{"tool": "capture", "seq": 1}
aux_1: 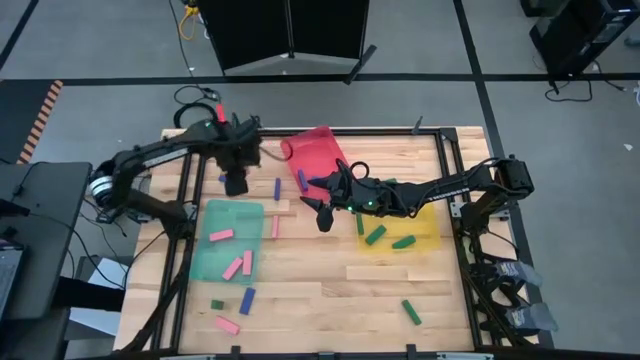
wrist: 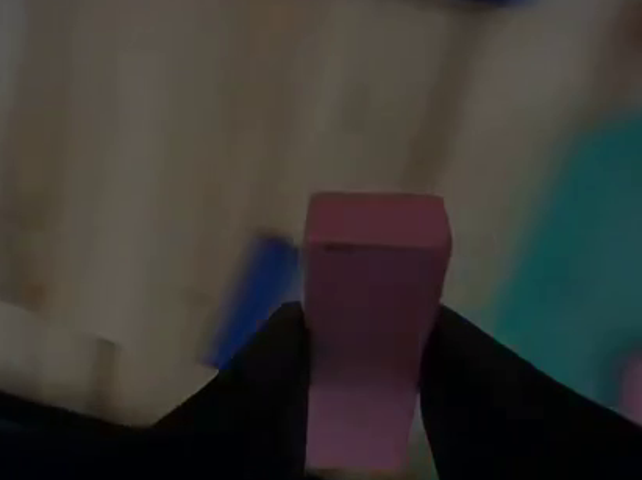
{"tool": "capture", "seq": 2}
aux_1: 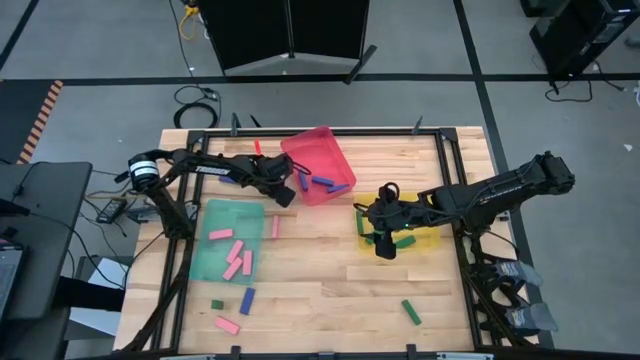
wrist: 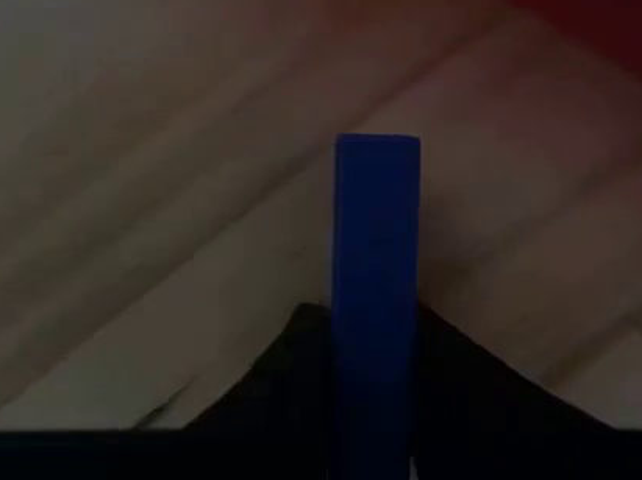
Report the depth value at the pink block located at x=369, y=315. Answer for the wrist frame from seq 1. Approximately 8.6 cm
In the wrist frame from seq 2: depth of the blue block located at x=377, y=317 Approximately 7.5 cm
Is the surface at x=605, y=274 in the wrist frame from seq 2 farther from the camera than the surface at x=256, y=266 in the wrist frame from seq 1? Nope
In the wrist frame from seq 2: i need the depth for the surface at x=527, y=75 Approximately 9.8 cm
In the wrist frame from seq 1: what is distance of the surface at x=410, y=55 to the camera Approximately 21.6 cm
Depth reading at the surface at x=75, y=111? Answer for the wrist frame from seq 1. Approximately 24.0 cm
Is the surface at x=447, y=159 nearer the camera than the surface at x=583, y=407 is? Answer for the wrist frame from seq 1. Nope
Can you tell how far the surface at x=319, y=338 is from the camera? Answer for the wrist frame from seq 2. Approximately 8.6 cm
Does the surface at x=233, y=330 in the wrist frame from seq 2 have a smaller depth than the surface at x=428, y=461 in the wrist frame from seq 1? Yep
